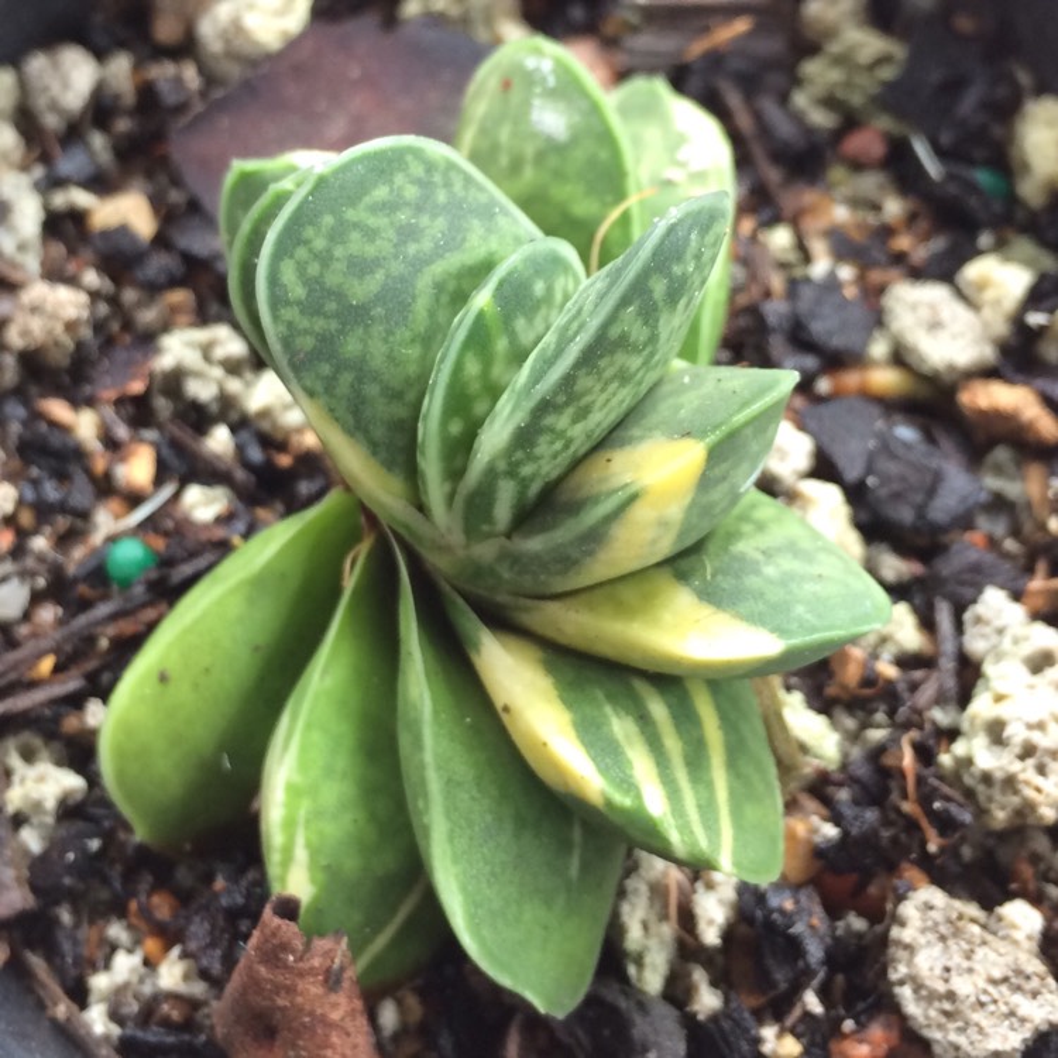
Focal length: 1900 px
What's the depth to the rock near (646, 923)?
About 9.9 centimetres from the camera.
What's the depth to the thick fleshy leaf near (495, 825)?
About 8.6 centimetres from the camera.
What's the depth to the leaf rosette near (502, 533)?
About 8.5 centimetres from the camera.
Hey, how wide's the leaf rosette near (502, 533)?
4.1 centimetres or so.
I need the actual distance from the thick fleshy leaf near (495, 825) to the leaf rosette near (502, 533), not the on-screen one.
Best guess: 1.3 centimetres.
